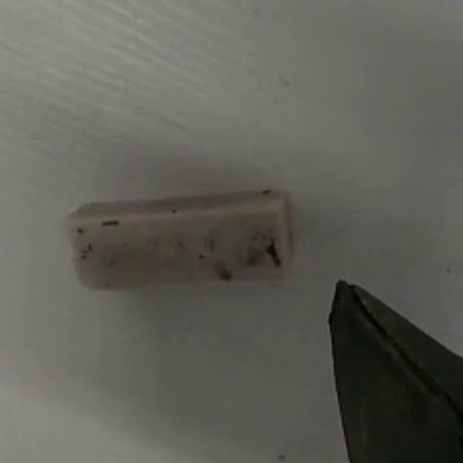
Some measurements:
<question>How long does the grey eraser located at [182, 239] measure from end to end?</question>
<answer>My estimate is 5.4 centimeters.</answer>
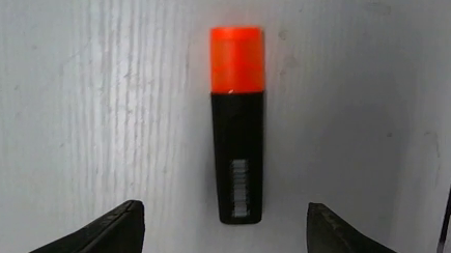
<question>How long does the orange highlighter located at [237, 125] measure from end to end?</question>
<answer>My estimate is 10.3 centimeters.</answer>
